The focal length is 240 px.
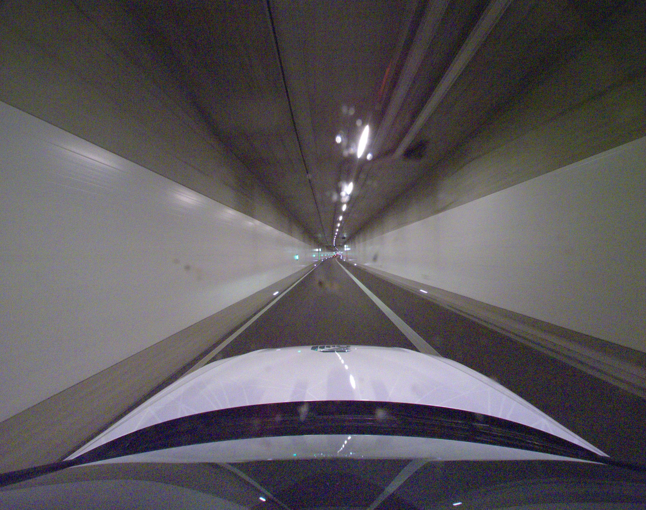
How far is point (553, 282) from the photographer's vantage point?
15.9 feet

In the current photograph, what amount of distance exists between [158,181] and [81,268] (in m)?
2.08

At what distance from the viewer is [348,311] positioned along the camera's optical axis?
6412mm

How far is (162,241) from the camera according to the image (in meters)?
4.51

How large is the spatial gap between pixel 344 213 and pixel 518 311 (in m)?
16.2

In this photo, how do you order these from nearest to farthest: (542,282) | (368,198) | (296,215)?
(542,282)
(368,198)
(296,215)

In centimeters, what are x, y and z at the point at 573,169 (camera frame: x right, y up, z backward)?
(440, 148, -432)

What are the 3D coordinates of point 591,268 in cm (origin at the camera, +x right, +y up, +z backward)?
(449, -25, -411)

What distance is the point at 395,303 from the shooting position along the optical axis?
7332 mm

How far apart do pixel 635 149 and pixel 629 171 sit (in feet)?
0.96

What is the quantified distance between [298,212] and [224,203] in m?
12.7

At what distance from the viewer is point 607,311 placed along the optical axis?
3890 millimetres

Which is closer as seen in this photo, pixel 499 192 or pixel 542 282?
pixel 542 282

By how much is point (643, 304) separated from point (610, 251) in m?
0.84

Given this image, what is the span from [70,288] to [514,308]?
27.0 ft

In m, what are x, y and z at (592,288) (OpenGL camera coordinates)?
(4.50, -0.59, -4.11)

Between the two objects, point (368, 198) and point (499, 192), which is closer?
point (499, 192)

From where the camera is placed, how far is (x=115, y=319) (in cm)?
345

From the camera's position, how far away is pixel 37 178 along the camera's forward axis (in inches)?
103

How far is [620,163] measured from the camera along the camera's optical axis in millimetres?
3631

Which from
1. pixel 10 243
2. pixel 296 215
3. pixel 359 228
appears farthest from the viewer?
pixel 359 228

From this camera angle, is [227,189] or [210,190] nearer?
[210,190]

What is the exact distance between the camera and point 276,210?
14413 millimetres
